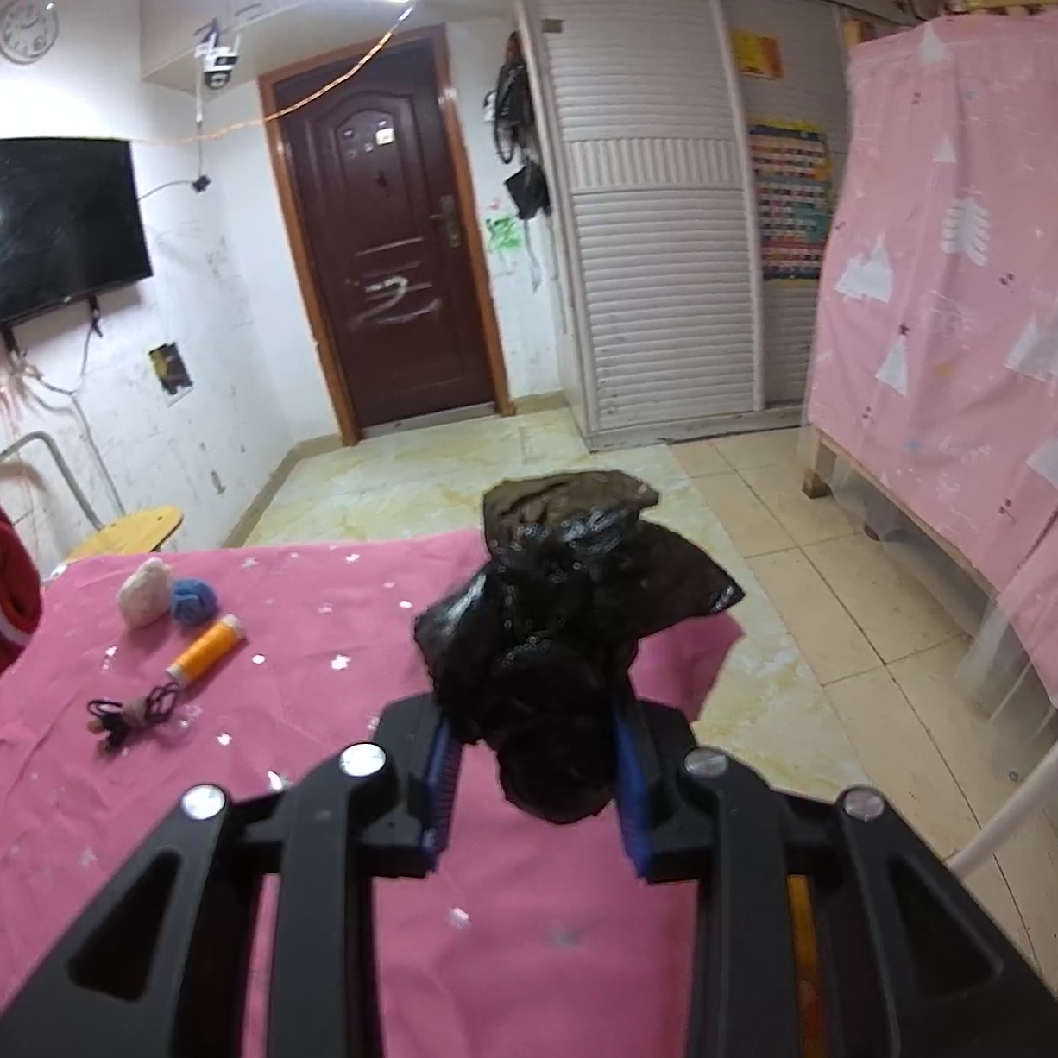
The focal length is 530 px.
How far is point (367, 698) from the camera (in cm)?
24.0
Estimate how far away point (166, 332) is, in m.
1.523
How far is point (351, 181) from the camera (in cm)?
200.2
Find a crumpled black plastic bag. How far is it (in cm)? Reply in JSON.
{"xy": [567, 632], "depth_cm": 9.8}
